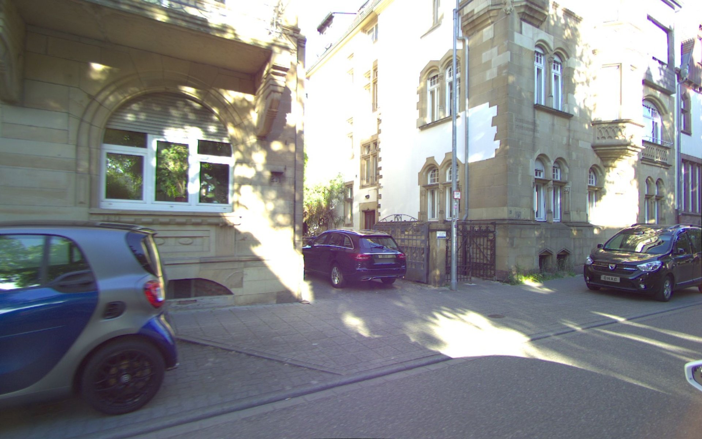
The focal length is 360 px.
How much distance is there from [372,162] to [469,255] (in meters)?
8.21

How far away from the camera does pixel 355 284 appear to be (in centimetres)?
918

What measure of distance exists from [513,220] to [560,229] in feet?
8.16

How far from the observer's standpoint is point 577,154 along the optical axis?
12.9 metres

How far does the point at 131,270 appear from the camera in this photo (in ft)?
10.1

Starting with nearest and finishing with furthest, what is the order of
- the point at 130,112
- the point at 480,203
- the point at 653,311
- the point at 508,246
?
the point at 130,112 → the point at 653,311 → the point at 508,246 → the point at 480,203

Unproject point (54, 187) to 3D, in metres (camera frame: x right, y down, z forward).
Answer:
(-4.47, -0.50, 5.37)

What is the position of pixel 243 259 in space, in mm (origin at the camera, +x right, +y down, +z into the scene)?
(-2046, 670, 6672)

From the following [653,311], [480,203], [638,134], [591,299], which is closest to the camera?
[653,311]

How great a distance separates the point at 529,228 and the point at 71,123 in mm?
11512

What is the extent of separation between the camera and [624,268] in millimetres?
8661

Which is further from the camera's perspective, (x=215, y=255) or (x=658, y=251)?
(x=658, y=251)

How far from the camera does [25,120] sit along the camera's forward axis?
5173mm

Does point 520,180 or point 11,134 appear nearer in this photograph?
point 11,134

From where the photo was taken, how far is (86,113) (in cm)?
561

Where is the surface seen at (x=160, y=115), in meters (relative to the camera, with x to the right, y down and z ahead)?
(-3.39, -1.81, 6.32)

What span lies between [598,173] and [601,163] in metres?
0.37

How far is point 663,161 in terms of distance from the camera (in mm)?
17153

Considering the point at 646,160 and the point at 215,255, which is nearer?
the point at 215,255

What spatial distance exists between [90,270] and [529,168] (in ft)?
38.2

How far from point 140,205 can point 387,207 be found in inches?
439

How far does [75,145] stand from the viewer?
5.52 m

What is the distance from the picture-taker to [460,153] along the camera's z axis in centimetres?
1241
